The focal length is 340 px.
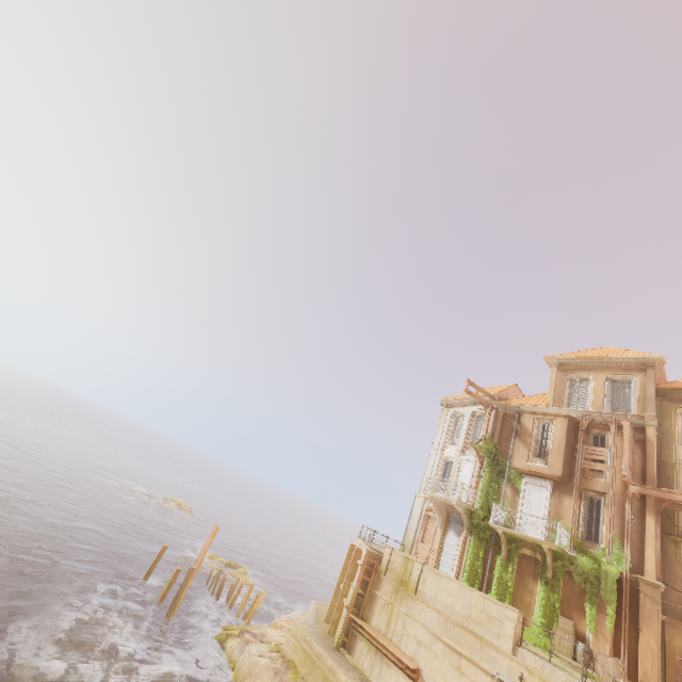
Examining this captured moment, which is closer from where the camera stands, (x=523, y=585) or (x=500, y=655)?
(x=500, y=655)

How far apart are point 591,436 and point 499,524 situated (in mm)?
7956

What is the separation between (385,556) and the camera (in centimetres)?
2031

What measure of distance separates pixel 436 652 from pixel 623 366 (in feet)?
64.5

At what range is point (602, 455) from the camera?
2006 centimetres

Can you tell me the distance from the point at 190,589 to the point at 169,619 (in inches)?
359

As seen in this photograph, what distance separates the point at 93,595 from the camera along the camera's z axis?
2130cm

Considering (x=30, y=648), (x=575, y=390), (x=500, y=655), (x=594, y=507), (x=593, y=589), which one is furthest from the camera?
(x=575, y=390)

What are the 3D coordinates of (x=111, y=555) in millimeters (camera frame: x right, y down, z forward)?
(-18940, 17710, 28125)

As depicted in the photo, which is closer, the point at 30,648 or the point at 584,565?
the point at 30,648

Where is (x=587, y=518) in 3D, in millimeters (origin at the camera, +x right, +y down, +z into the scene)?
(13892, 9992, 19203)

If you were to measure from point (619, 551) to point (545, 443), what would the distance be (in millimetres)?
6269

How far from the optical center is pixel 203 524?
5494 centimetres

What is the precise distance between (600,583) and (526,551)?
348 centimetres

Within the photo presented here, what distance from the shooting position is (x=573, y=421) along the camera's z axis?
21.9 metres

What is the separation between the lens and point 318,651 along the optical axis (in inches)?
703

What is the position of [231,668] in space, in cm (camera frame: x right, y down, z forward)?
(-583, 1749, 1820)

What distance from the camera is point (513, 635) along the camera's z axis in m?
13.9

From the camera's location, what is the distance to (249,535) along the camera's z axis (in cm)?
6394

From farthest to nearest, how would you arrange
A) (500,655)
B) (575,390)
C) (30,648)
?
(575,390) > (30,648) > (500,655)

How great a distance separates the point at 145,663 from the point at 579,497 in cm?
2465

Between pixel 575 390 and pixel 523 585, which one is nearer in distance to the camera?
pixel 523 585

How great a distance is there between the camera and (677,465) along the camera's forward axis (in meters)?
19.1
